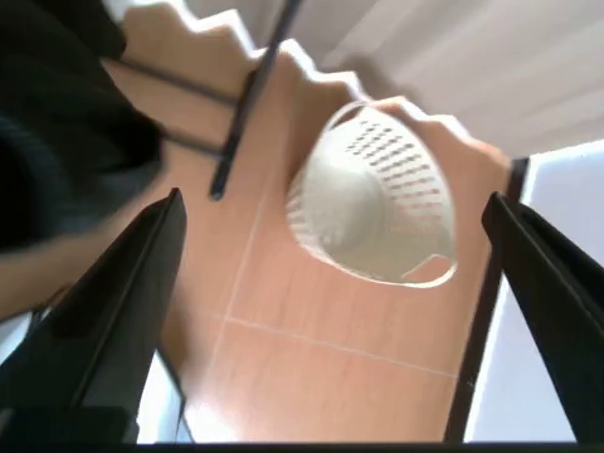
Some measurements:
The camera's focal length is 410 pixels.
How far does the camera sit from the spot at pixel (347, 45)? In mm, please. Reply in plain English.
The range from the camera to the spot at pixel (347, 45) is 1120mm.

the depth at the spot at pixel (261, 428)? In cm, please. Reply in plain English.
Seen from the camera, the spot at pixel (261, 428) lies at a depth of 115cm.

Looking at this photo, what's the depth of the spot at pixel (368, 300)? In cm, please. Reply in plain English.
Along the camera's viewing axis, the spot at pixel (368, 300) is 128cm out.

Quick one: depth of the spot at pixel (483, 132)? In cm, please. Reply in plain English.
The range from the camera to the spot at pixel (483, 132) is 127cm.

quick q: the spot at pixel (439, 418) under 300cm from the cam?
yes

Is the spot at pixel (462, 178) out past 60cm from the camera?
yes

